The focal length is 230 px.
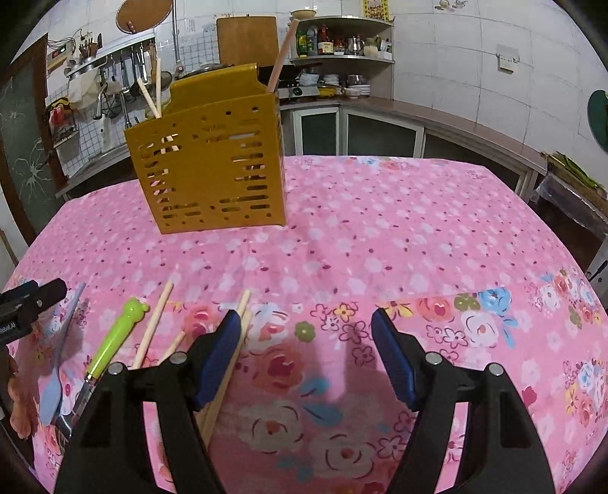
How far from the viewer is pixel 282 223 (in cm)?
23.6

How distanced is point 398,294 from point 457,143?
0.879 m

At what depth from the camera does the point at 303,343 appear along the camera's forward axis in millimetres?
141

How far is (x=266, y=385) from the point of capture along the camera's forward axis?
0.393 feet

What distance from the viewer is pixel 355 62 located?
1.349 m

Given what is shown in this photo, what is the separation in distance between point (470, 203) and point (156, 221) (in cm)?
40.4

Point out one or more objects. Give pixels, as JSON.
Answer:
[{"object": "green-handled utensil", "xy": [110, 342]}]

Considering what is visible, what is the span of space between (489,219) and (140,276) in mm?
412

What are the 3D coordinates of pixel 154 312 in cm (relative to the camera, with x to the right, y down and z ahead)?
(-11.8, 5.0, 15.2)

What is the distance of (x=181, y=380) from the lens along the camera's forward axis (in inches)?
2.45

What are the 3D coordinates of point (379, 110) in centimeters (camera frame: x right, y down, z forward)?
(35.9, -67.0, 94.7)

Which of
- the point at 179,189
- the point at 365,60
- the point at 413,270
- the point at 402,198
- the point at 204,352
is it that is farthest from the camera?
the point at 365,60

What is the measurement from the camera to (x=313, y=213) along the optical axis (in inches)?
9.71

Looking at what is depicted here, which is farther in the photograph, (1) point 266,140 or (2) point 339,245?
(2) point 339,245

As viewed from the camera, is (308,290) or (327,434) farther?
(308,290)

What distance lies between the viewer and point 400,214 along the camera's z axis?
9.58 inches

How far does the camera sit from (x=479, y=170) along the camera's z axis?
35.8 centimetres

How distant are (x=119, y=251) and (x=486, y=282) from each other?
389mm
